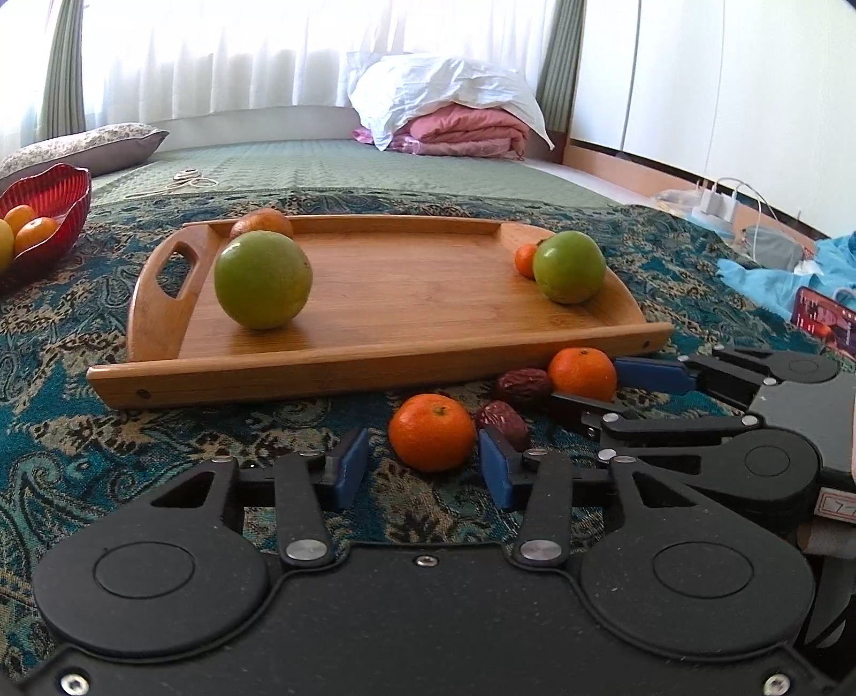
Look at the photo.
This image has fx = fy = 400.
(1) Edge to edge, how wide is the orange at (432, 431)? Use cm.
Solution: 3.6 cm
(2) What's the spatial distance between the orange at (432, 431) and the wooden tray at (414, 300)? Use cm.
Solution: 14.3 cm
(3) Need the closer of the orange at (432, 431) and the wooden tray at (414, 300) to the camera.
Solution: the orange
